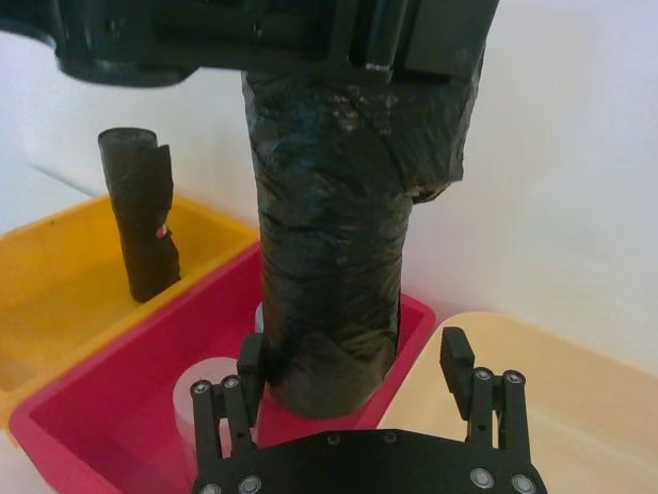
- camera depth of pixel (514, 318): 33 cm
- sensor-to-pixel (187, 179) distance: 46 cm
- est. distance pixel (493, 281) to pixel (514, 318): 3 cm
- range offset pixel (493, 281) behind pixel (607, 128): 8 cm
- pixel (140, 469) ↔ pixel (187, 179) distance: 29 cm
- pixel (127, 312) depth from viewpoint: 40 cm
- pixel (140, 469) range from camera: 28 cm
